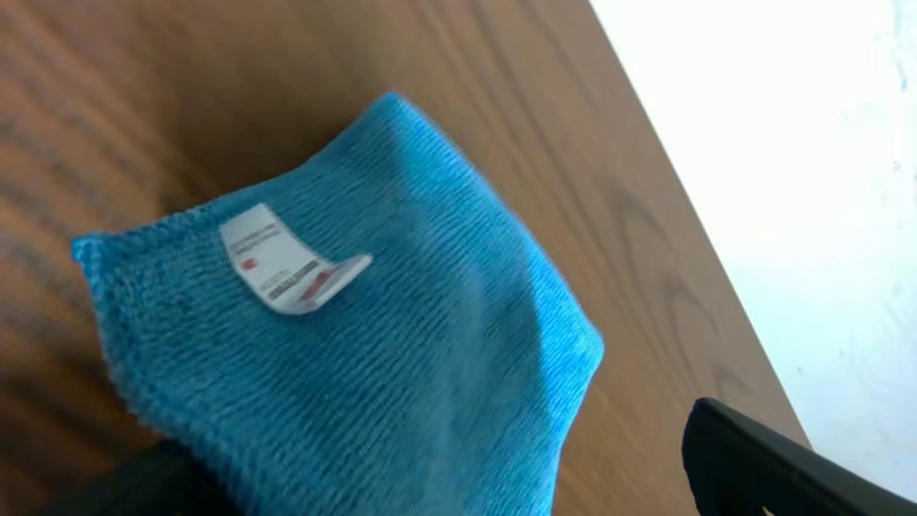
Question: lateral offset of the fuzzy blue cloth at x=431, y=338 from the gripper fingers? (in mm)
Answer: left: 8 mm

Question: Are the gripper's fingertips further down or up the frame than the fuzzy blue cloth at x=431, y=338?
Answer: down

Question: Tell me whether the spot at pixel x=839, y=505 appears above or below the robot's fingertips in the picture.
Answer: below

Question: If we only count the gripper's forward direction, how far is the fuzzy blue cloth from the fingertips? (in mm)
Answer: 41 mm

